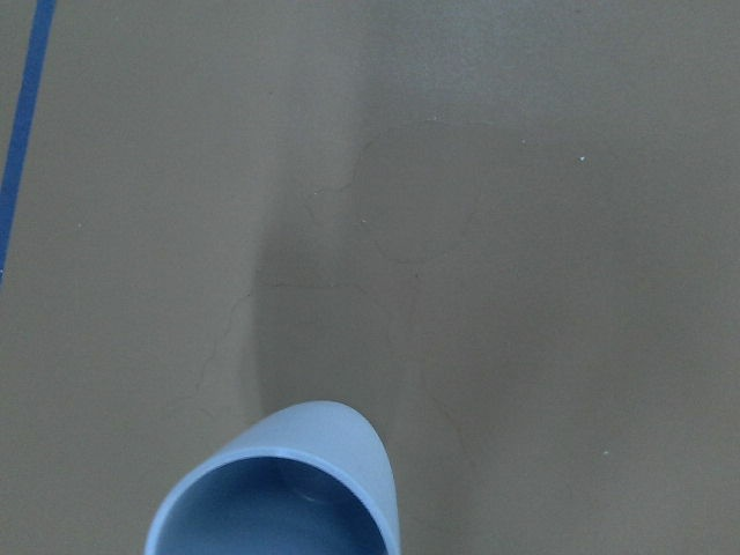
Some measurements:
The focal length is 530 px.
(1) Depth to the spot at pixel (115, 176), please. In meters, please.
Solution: 0.270 m
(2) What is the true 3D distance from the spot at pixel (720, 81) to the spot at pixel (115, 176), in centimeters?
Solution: 29.7 cm
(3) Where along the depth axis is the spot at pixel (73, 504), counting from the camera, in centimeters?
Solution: 27.7 cm
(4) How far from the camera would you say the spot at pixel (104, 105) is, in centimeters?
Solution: 27.0 cm
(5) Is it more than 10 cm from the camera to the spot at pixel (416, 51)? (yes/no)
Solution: Yes
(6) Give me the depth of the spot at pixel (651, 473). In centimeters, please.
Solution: 25.5 cm
